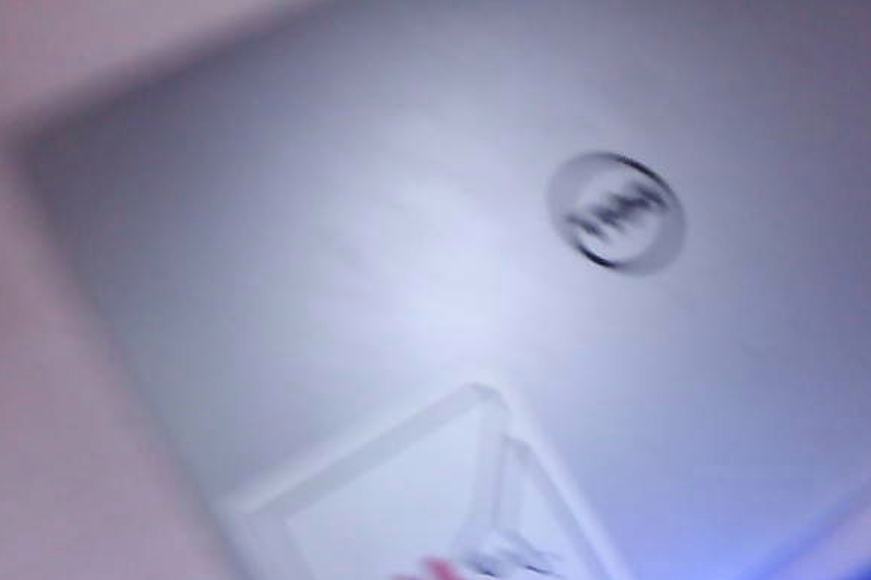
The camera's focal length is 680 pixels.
> Tell me the distance between the laptop at pixel [514, 300] and the round Dell logo at pixel [614, 208].
about 4.6 cm
> narrower than 10 cm, the round Dell logo at pixel [614, 208]?
yes
> How far back from the lens is the round Dell logo at pixel [614, 208]?
about 22.3 cm
